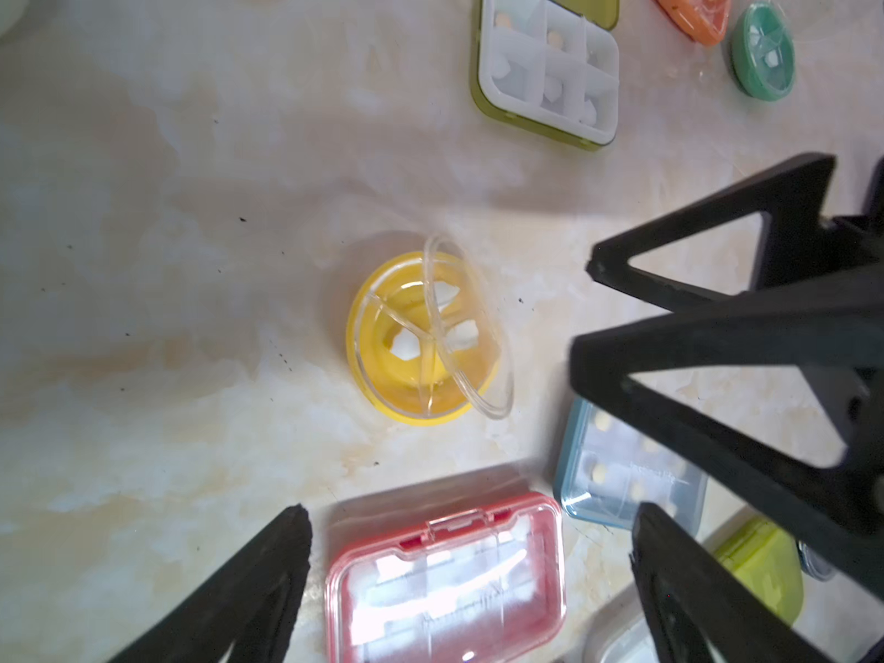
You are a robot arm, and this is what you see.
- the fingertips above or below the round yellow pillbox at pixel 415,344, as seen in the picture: below
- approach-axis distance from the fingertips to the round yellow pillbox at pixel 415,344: 9 cm
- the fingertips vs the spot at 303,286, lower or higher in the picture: lower
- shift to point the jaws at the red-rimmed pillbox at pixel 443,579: left by 1 cm / down by 9 cm
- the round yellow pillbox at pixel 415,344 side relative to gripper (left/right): left
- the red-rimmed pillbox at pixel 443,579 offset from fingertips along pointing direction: 4 cm
